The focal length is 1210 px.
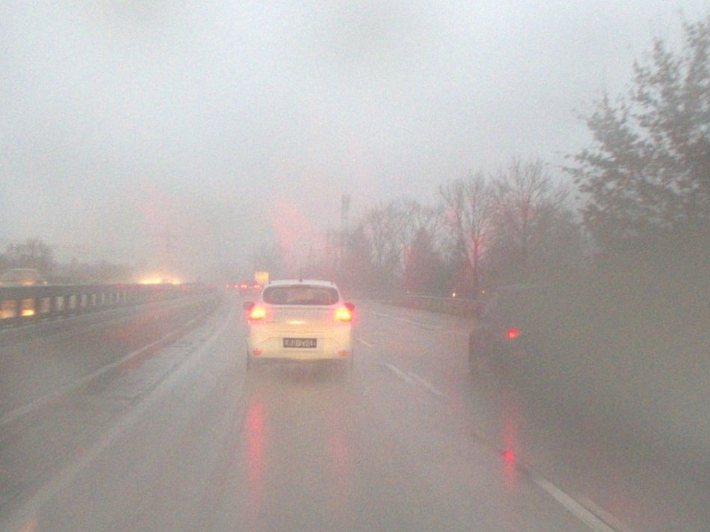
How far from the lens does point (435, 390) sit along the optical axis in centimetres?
1752

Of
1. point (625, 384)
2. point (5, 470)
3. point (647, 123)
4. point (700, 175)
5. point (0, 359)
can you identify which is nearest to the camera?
point (5, 470)

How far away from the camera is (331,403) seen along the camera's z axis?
59.3ft

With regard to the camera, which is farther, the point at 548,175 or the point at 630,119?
the point at 630,119

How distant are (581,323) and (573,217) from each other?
1464mm

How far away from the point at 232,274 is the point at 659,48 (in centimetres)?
2944

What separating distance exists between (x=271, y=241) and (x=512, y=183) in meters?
3.66

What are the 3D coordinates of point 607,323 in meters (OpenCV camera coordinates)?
(3.65, 0.80, 17.57)

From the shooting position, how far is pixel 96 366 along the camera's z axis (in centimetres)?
1868

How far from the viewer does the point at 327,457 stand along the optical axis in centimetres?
1789

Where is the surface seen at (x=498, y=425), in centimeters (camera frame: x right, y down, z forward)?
(206, 219, 1741)

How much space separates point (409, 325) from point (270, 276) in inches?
87.2

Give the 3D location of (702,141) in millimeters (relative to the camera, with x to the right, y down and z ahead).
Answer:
(11080, -3797, 38931)

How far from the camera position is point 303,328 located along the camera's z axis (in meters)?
18.1

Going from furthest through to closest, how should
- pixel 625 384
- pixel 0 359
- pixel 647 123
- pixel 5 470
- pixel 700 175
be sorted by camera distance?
pixel 647 123
pixel 700 175
pixel 625 384
pixel 0 359
pixel 5 470

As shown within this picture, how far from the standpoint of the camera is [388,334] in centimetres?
1805

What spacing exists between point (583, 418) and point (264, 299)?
4951mm

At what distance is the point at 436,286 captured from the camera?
17.7 m

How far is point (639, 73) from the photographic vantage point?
4391 centimetres

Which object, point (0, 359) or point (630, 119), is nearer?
point (0, 359)

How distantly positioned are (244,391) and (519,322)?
4.19 meters

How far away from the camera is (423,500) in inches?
330

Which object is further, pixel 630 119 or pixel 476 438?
pixel 630 119
